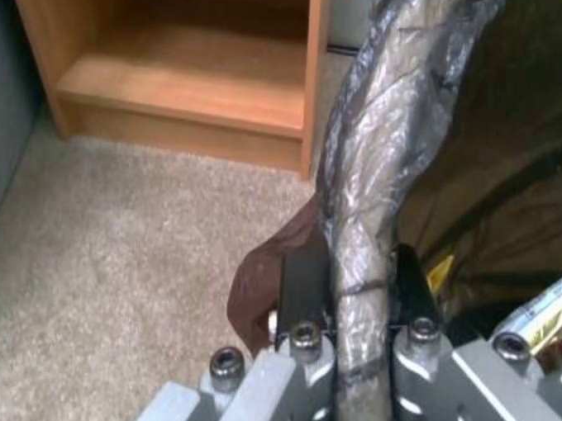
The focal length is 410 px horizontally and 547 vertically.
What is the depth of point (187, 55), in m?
0.653
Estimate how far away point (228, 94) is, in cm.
60.9
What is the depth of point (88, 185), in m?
0.561
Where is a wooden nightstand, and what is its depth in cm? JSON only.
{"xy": [192, 48], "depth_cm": 66.7}
